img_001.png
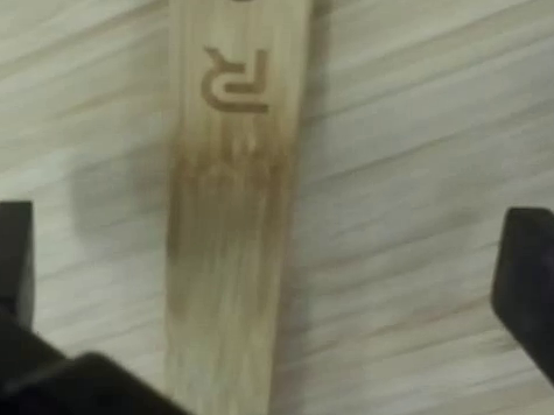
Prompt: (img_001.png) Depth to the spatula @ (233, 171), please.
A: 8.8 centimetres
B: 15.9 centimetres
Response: B: 15.9 centimetres

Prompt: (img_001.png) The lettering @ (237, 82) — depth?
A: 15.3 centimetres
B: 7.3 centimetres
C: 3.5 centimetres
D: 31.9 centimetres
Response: A: 15.3 centimetres

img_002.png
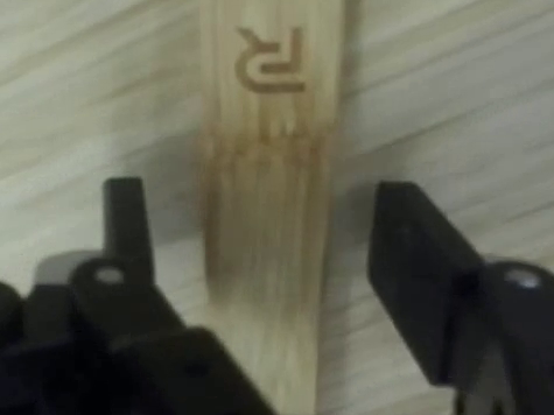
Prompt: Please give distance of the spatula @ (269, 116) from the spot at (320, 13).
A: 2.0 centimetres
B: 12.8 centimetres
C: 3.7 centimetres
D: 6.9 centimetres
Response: A: 2.0 centimetres

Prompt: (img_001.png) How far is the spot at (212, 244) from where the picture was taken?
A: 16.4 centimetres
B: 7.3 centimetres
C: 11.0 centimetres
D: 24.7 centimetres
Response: A: 16.4 centimetres

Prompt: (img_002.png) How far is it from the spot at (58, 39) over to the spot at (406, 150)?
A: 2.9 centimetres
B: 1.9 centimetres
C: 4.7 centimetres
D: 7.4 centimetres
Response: D: 7.4 centimetres

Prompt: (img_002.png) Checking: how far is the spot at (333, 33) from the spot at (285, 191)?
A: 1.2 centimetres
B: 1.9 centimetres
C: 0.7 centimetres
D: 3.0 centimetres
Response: D: 3.0 centimetres

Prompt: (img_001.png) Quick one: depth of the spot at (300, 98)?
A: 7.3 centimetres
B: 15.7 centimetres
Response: B: 15.7 centimetres

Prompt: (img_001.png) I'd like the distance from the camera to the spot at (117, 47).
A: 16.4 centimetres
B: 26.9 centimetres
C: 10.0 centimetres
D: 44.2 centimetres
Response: A: 16.4 centimetres

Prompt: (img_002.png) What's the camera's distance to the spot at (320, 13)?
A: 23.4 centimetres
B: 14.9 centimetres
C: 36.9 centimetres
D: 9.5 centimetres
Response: B: 14.9 centimetres

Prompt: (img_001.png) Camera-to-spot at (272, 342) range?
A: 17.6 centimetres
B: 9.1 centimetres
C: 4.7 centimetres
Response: A: 17.6 centimetres

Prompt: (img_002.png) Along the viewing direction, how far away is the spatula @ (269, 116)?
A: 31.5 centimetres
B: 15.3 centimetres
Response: B: 15.3 centimetres

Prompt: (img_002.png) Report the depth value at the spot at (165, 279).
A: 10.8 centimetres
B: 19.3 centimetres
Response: B: 19.3 centimetres

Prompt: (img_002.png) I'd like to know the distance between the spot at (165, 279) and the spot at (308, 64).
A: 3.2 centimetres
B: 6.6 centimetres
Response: B: 6.6 centimetres

